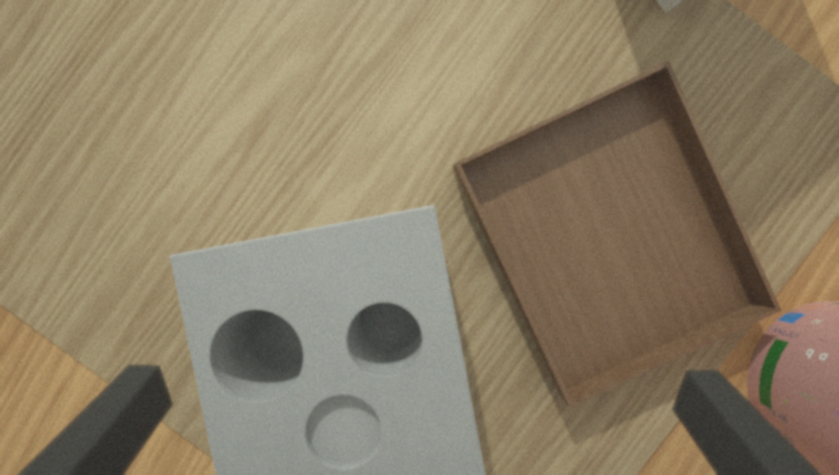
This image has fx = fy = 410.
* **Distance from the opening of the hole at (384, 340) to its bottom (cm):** 2.7 cm
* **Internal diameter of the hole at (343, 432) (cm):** 2.4 cm
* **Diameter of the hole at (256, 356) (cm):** 3.0 cm
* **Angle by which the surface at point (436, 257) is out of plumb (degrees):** 90 degrees
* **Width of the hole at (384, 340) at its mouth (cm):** 2.4 cm
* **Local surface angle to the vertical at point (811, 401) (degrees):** 5 degrees
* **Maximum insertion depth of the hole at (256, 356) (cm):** 3.2 cm
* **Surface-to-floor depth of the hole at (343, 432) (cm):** 0.3 cm
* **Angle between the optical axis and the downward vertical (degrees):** 2 degrees
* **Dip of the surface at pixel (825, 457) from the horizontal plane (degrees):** 85 degrees
